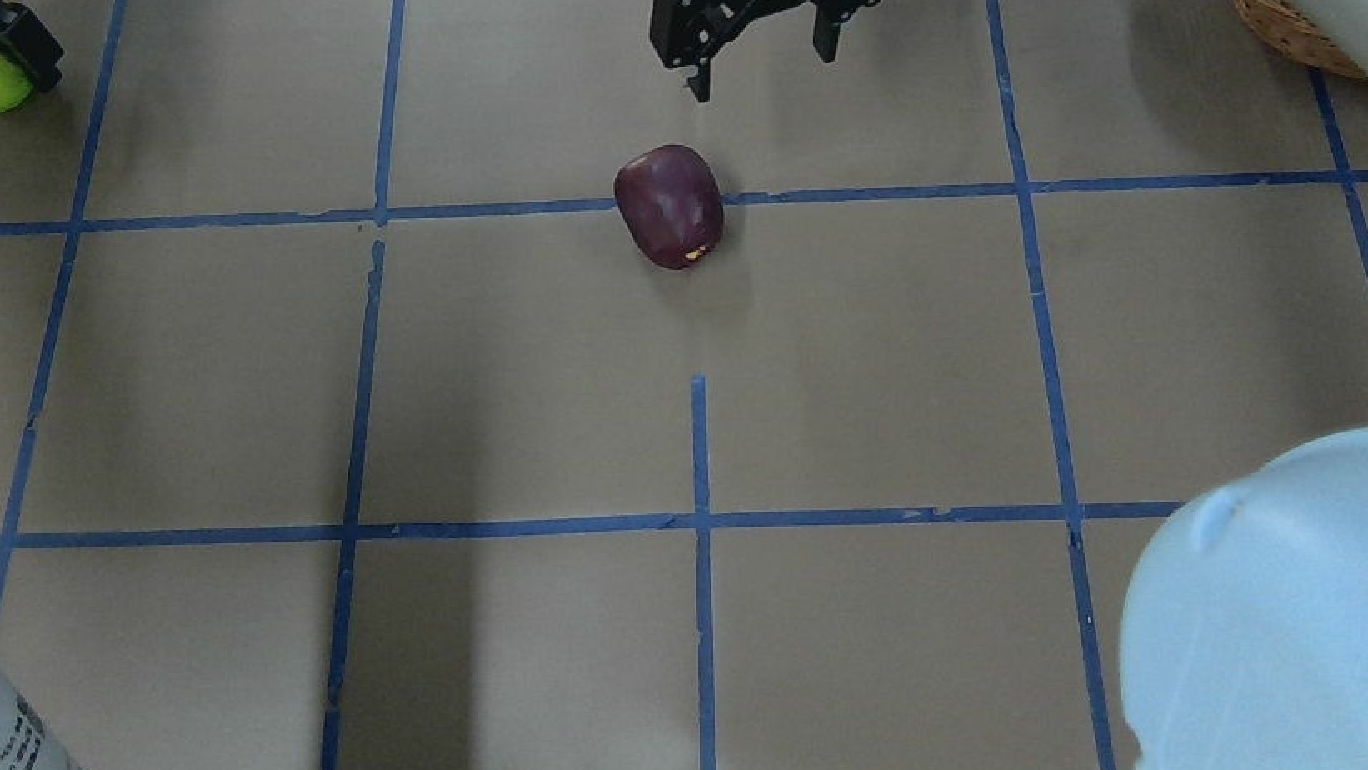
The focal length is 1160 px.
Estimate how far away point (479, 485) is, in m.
0.803
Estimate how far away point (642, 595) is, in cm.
76.8
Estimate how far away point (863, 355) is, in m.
0.829
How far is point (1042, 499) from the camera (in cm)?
78.0
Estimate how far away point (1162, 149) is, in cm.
87.7
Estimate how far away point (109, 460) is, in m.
0.829
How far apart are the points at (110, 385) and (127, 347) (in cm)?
3.0
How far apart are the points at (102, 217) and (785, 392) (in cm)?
54.4
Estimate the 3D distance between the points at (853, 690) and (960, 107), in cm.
43.3
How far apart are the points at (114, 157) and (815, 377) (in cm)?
58.1
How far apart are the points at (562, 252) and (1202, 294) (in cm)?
46.4
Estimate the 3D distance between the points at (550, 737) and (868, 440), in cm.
28.3
